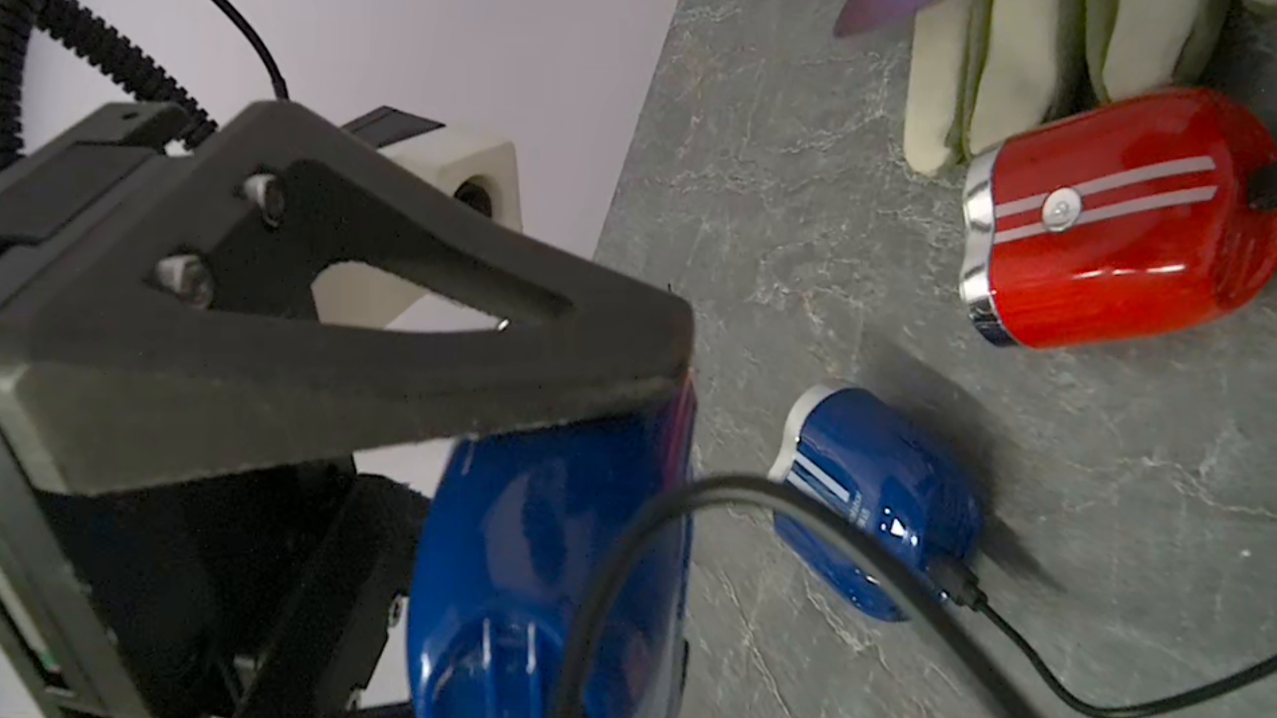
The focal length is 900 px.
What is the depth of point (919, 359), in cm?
30.3
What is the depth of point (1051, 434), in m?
0.25
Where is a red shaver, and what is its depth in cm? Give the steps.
Position in the image: (1119, 213)
Endpoints: (1102, 109), (1134, 338)
Size in the image = √((1134 − 1102)² + (338 − 109)²) = 231 px
Real size ≈ 5.3 cm
Depth = focal length × real size / size in the image = 900 × 5.3 / 231 = 20.6 cm
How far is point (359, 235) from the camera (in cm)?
13.4
